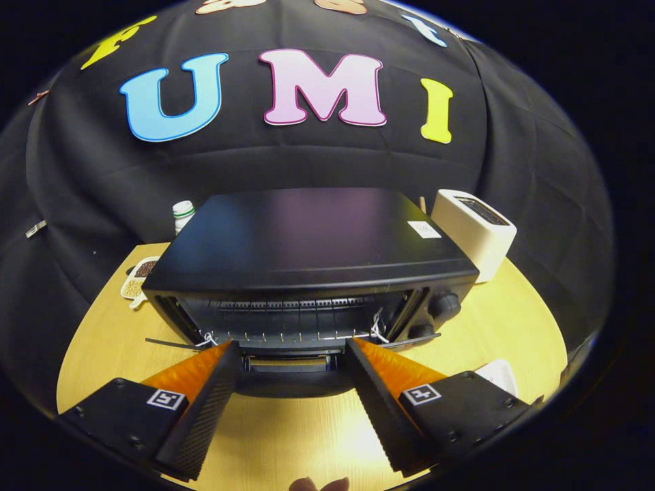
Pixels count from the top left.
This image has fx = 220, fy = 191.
**Question:** For this image, determine the depth of point column 395, row 137. Use centimetres. Digits only.
**Answer:** 62

**Question:** Distance from camera to the white appliance at column 475, row 232 minus distance to the black toaster oven at column 308, row 262: what is it? Use centimetres. Digits only.
**Answer:** 20

**Question:** How far does the camera sit from the dish at column 135, row 281? Use centimetres. Digits only.
**Answer:** 36

**Question:** what depth is point column 455, row 296 at
Use centimetres. Digits only.
**Answer:** 20

**Question:** Please compare point column 400, row 261 and point column 312, row 100 and say which is nearer to the camera.
**Answer:** point column 400, row 261

**Question:** For this image, determine the depth of point column 136, row 307. Use centimetres. Digits only.
**Answer:** 31

